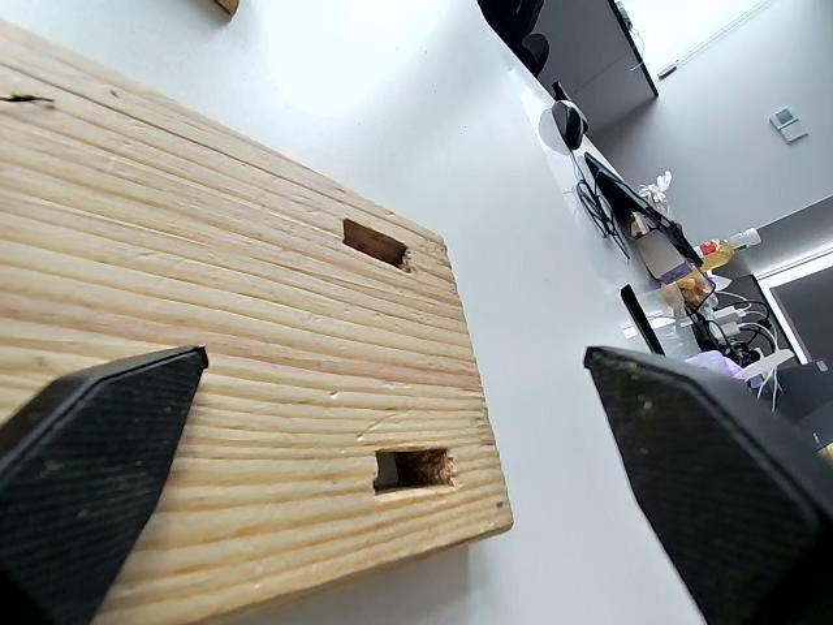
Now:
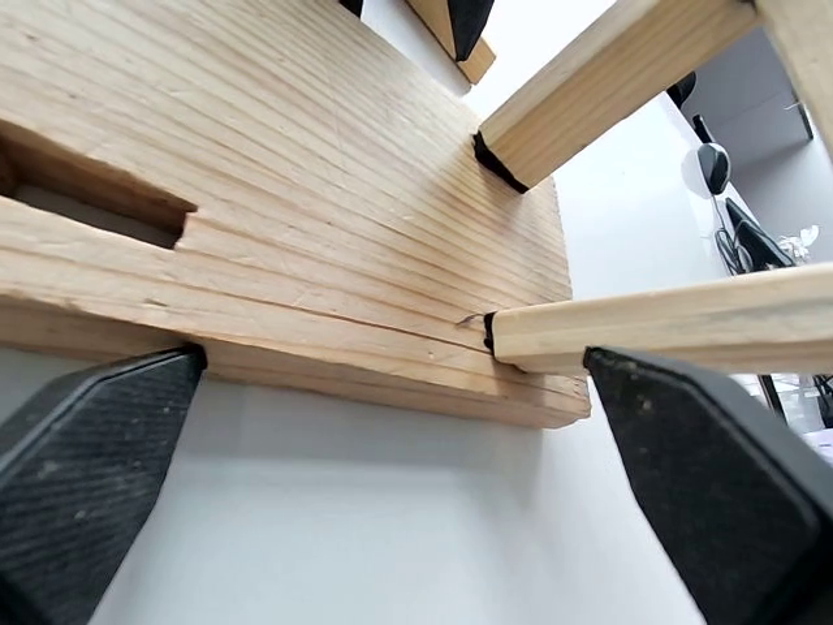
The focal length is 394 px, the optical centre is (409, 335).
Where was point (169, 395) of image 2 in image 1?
on the gripper
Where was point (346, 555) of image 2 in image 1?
out of view
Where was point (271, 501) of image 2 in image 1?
out of view
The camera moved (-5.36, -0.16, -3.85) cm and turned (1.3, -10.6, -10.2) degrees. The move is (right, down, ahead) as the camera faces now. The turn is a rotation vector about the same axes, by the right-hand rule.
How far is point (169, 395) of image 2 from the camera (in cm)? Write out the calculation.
Same point in image 1: it moves with the camera, so can't triangulate
Depth by eye ≈ 7.6 cm
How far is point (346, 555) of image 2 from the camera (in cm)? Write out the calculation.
Same point in image 1: out of view, so can't triangulate
Depth by eye ≈ 10.6 cm
